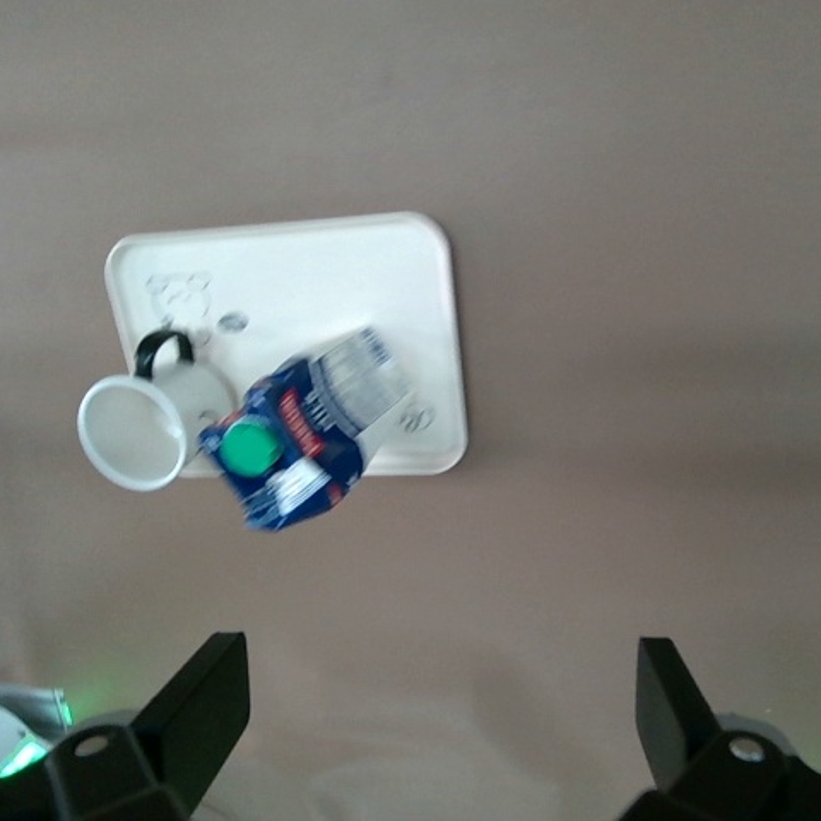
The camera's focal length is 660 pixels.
If the left arm grips the cup across its width and the right arm grips the green cap located at 252,448 the same way, which arm's gripper is open wider, right arm or left arm?
1) left arm
2) right arm
1

Is the cup less or more of a hazard to an arm working on the right side of the view than to one on the left?
1) less
2) more
1

If a gripper can open just wide enough to grasp the cup, can it open wide enough to grasp the green cap located at 252,448?
1) yes
2) no
1

